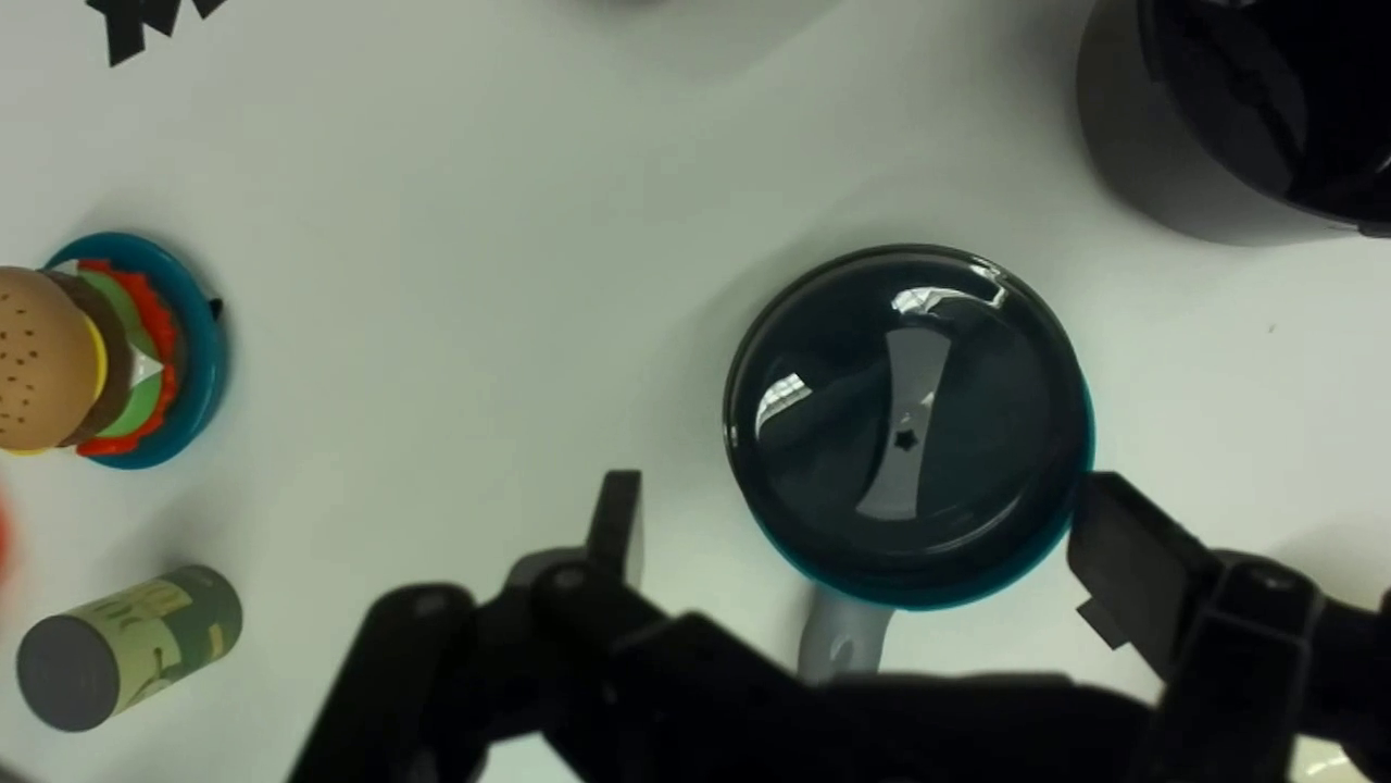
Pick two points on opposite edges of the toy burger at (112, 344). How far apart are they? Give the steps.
True span ≈ 9.4 cm
Opposite edges: (112, 234), (112, 465)
Apparent span = 465 - 234 = 231 px
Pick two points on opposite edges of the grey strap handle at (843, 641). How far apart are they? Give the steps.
True span ≈ 2.7 cm
Opposite edges: (804, 631), (880, 652)
Apparent span = sqrt((880 - 804)^2 + (652 - 631)^2) = 79 px
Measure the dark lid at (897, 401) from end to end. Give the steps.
True span ≈ 11.6 cm
Opposite edges: (829, 264), (992, 589)
Apparent span = sqrt((992 - 829)^2 + (589 - 264)^2) = 364 px
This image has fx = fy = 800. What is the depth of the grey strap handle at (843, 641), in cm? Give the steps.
Depth = focal length * true span / apparent span = 800 * 2.7 / 79 = 27.3 cm
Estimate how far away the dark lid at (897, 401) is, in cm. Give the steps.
Depth = focal length * true span / apparent span = 800 * 11.6 / 364 = 25.5 cm
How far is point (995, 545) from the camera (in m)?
0.256
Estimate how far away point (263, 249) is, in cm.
32.4
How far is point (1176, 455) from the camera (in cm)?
26.8
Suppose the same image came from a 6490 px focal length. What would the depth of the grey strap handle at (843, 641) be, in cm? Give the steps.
Depth = focal length * true span / apparent span = 6490 * 2.7 / 79 = 221.8 cm
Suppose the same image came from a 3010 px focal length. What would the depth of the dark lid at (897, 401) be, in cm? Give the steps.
Depth = focal length * true span / apparent span = 3010 * 11.6 / 364 = 95.9 cm
